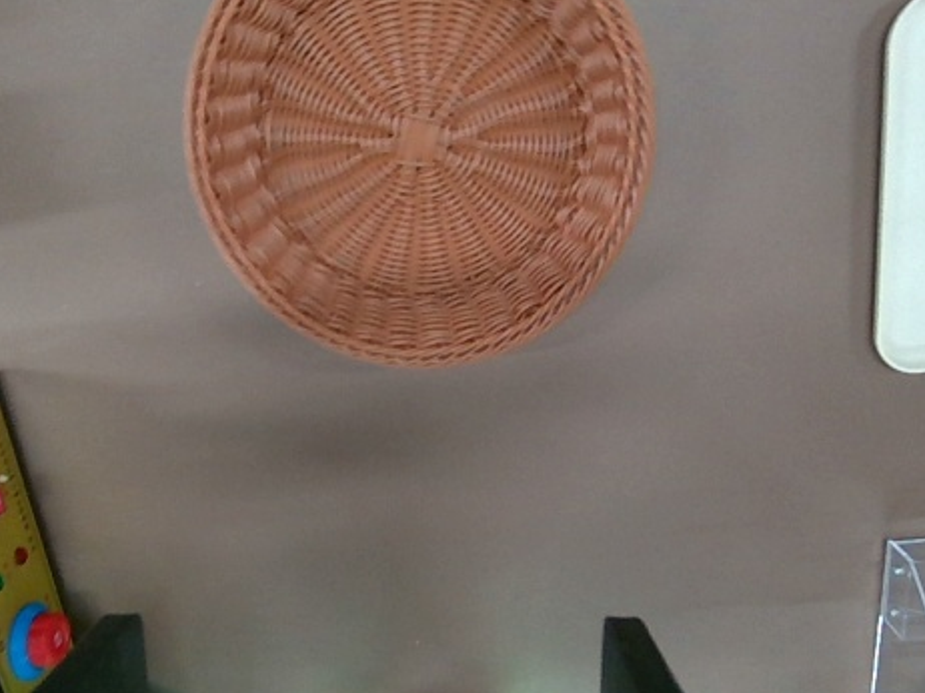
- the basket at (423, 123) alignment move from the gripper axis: 0.5 centimeters to the right, 16.2 centimeters up.
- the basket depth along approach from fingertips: 38.8 centimeters.
